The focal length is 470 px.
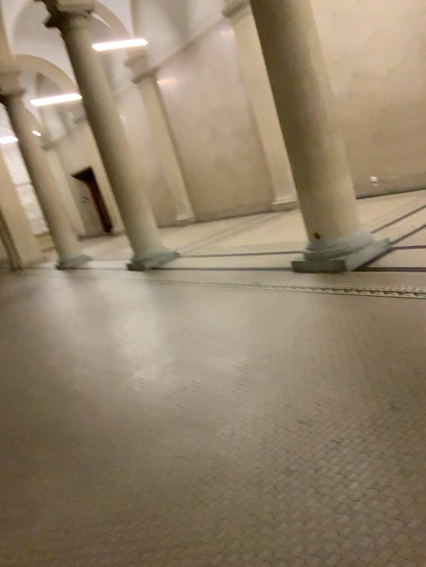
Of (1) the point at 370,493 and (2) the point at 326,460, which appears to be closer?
(1) the point at 370,493

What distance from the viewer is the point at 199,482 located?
78.8 inches

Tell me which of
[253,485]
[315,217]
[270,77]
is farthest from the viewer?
[315,217]

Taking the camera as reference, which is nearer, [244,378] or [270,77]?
[244,378]

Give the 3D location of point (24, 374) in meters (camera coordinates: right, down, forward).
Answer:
(-1.56, 0.81, 3.94)

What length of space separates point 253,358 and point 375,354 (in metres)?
0.77

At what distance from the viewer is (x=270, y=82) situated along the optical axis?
4402mm

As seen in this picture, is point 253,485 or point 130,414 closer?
point 253,485

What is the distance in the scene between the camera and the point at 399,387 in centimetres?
229

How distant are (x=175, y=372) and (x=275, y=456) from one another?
1.30m

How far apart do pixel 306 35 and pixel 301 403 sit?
3474mm

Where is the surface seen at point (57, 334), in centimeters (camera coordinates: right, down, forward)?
(-158, 59, 485)

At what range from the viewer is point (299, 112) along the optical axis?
4426 mm

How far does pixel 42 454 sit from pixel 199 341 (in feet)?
4.70

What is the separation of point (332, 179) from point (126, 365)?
8.71ft

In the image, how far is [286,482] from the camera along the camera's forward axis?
186cm

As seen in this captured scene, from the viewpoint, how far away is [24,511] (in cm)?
214

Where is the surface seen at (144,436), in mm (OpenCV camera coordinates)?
(-356, 838, 2488)

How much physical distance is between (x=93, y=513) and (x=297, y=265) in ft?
10.9

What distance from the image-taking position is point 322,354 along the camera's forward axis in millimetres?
2855

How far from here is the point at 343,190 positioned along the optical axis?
4.70m

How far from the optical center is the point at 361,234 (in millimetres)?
4867

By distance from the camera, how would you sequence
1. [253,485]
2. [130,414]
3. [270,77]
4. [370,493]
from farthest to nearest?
[270,77] → [130,414] → [253,485] → [370,493]
